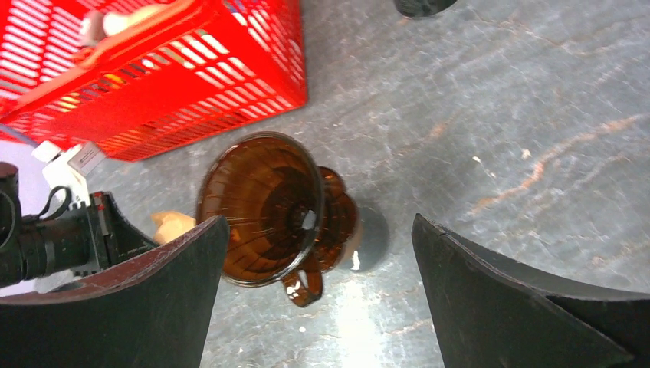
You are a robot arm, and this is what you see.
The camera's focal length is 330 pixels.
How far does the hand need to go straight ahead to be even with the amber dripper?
about 0.088 metres
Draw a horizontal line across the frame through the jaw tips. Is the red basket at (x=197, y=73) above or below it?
above
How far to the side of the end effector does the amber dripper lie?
left: 0.035 metres
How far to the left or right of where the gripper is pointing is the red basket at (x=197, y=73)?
left: 0.134 metres
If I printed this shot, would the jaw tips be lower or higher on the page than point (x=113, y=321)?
higher
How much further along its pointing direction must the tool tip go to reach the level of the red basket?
about 0.242 metres
